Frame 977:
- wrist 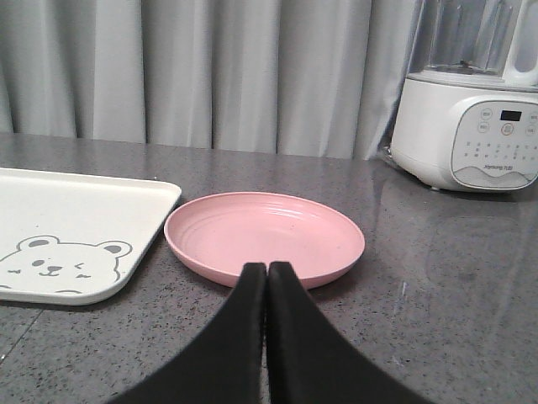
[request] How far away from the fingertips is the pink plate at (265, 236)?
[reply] 12.9 in
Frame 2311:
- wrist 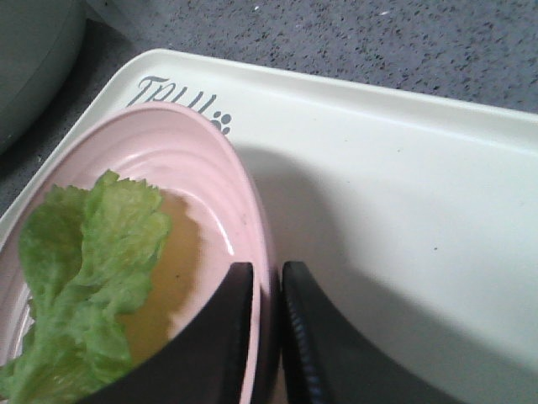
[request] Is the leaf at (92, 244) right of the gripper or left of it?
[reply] left
